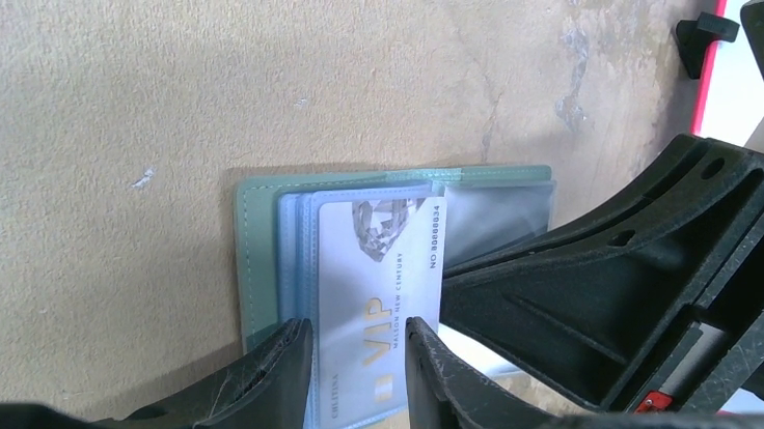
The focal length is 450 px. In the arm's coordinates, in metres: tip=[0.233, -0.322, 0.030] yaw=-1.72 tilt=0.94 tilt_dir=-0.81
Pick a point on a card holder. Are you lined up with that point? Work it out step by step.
Card holder: at (257, 260)
Spot straight below the gripper: (339, 321)
Gap right in the picture ≈ -0.026 m
Gap up in the picture ≈ 0.023 m
Picture right, in the arm's axes = (cos(yaw), sin(yaw)) = (cos(-1.72), sin(-1.72)) = (-0.149, -0.989)
Picture up, in the arm's axes = (-sin(yaw), cos(yaw)) = (0.989, -0.149)
Move = gap right × picture right + gap up × picture up = -0.026 × (-0.149, -0.989) + 0.023 × (0.989, -0.149) = (0.027, 0.022) m
Goal = tip + move = (0.233, -0.322) + (0.027, 0.022) = (0.260, -0.300) m
Length of the move = √(0.027² + 0.022²) = 0.035 m
Lined up (within 0.02 m)? 0.035 ≥ 0.02, so no
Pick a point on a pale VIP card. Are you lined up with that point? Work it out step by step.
Pale VIP card: at (374, 301)
Spot straight below the gripper: (339, 321)
Gap right in the picture ≈ 0.014 m
Gap up in the picture ≈ 0.006 m
Picture right, in the arm's axes = (cos(yaw), sin(yaw)) = (cos(-1.72), sin(-1.72)) = (-0.149, -0.989)
Picture up, in the arm's axes = (-sin(yaw), cos(yaw)) = (0.989, -0.149)
Move = gap right × picture right + gap up × picture up = 0.014 × (-0.149, -0.989) + 0.006 × (0.989, -0.149) = (0.004, -0.015) m
Goal = tip + move = (0.233, -0.322) + (0.004, -0.015) = (0.237, -0.337) m
Length of the move = √(0.004² + (-0.015)²) = 0.016 m
Lined up (within 0.02 m)? 0.016 < 0.02, so yes
